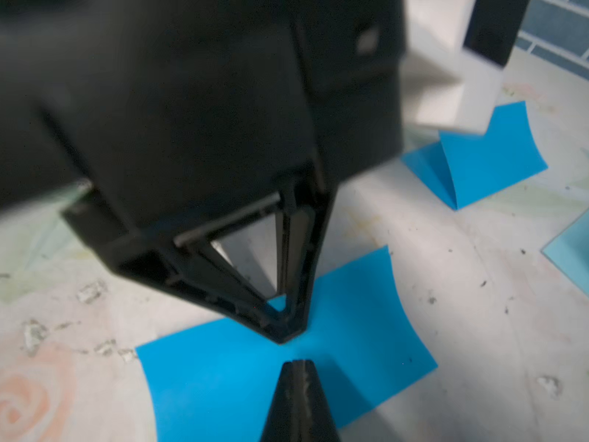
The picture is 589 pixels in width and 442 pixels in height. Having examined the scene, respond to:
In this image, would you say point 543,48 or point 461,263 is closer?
point 461,263

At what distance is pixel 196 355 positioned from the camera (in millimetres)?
108

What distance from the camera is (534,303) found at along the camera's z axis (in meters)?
0.143

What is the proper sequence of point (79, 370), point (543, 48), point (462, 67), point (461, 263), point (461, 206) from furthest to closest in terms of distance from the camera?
1. point (543, 48)
2. point (461, 206)
3. point (461, 263)
4. point (79, 370)
5. point (462, 67)

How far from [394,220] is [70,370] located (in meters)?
0.181

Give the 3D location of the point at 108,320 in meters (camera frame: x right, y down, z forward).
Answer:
(-0.086, 0.043, 0.113)

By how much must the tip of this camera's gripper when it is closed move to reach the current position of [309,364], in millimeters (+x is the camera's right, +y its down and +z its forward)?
(6, -6, -6)

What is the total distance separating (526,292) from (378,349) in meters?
0.103

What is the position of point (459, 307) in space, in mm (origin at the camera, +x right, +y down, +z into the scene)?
(91, 44, 136)

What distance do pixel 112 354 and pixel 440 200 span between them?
0.209 m

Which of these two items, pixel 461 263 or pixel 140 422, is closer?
pixel 140 422

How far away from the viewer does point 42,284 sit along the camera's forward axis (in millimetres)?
119

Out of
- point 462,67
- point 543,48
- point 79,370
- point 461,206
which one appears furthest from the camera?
point 543,48

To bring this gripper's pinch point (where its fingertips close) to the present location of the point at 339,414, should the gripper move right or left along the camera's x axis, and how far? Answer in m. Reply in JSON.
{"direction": "right", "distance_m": 0.019}

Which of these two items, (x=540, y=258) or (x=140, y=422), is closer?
(x=140, y=422)

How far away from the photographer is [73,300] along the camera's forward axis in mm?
116

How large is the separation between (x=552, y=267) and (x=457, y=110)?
0.480 feet

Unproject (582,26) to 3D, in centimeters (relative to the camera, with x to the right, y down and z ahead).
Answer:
(38.5, -24.4, 34.4)

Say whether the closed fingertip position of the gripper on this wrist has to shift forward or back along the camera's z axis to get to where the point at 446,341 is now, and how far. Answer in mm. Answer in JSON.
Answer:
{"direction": "forward", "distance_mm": 31}

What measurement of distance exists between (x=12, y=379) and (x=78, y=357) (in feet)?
0.076

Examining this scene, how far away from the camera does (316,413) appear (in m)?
0.068

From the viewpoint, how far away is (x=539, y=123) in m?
0.260

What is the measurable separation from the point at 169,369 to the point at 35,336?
61 millimetres

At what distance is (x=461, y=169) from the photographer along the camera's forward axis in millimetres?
174

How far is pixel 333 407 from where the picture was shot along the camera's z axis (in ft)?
0.337

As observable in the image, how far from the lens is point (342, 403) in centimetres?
10.4

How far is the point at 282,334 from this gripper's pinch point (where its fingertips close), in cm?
1.6
